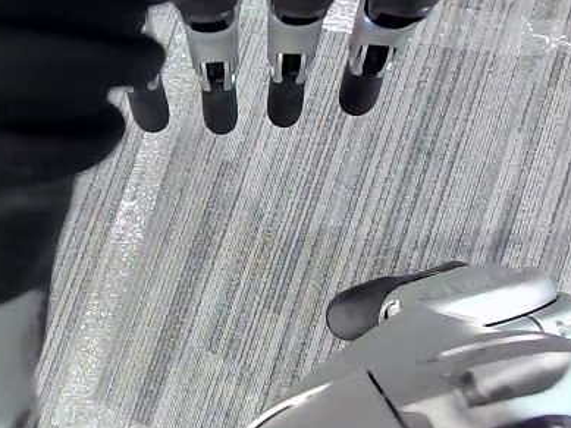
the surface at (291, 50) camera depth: 0.15 metres
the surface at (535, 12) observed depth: 0.60 metres
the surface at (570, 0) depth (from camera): 0.59 metres
